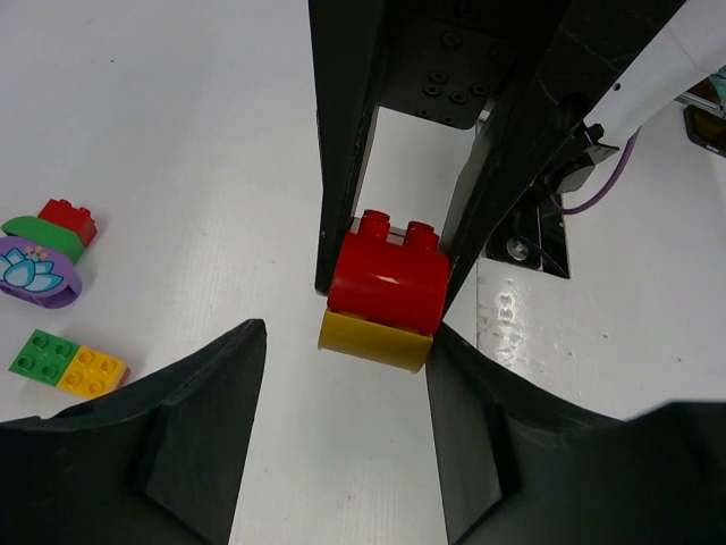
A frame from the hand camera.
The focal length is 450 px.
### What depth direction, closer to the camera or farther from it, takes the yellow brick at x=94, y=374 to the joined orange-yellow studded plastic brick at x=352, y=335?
closer

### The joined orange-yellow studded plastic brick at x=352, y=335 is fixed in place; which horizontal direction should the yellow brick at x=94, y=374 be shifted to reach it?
right

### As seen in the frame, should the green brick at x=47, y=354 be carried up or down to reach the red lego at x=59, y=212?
up

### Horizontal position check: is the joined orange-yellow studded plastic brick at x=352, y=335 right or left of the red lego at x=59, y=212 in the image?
right

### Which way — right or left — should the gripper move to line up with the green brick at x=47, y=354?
left

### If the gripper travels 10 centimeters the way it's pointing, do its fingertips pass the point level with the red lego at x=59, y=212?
nope

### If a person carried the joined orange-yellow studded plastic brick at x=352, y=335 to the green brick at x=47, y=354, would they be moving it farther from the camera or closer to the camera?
farther

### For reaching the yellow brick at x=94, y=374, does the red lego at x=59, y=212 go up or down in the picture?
down

